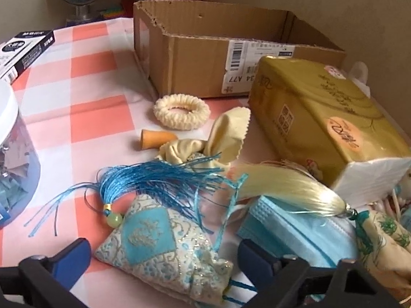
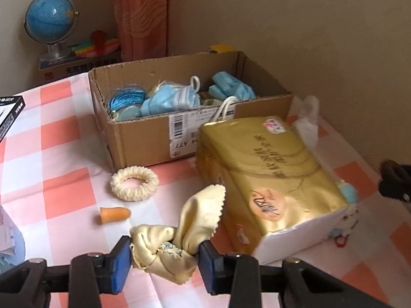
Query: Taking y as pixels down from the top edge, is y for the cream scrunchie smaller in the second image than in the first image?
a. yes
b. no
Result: b
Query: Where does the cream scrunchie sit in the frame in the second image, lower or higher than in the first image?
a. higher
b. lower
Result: b
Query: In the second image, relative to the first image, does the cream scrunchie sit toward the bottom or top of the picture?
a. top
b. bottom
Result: b
